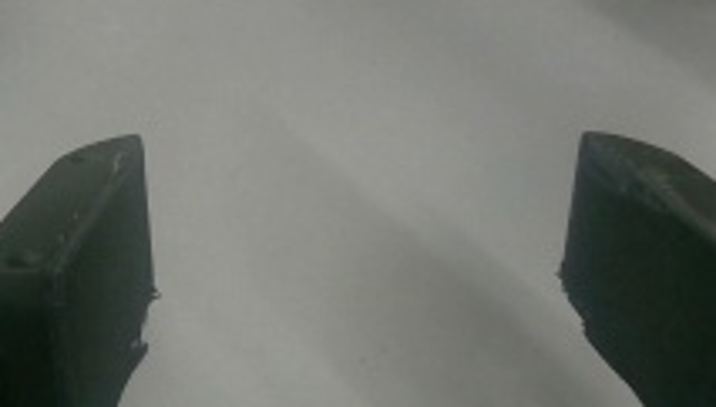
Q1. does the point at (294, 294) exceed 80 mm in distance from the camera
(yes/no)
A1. yes

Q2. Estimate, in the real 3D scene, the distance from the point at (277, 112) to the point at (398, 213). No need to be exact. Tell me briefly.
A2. Roughly 33 mm.

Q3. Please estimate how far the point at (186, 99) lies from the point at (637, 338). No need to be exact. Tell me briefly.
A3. ~100 mm

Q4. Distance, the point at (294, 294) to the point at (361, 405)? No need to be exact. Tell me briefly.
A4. Approximately 23 mm.

